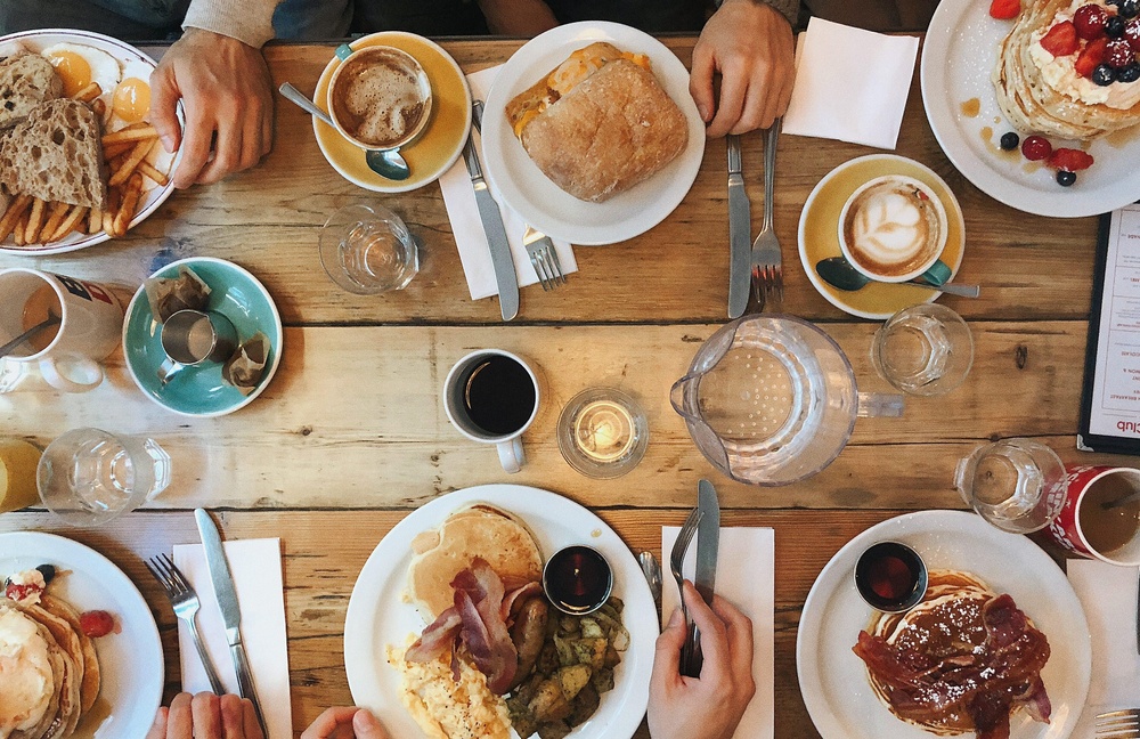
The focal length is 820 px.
From the yellow saucer at x=829, y=233 to the silver fork at x=766, y=235 it is 0.058 m.
The distance between the lens and the white paper napkin at x=475, y=227 is 0.809 m.
The true width of the silver knife at x=493, y=226 is 0.018 m.
Relative to the camera, the yellow saucer at x=829, y=233 sits at a depth of 0.775 m.
The length of the silver fork at x=766, y=235 is about 0.178 m.
Side to side, the width of the white paper napkin at x=475, y=227 is about 0.113 m.
The estimate for the length of the white paper napkin at x=475, y=227 is 0.217 m.
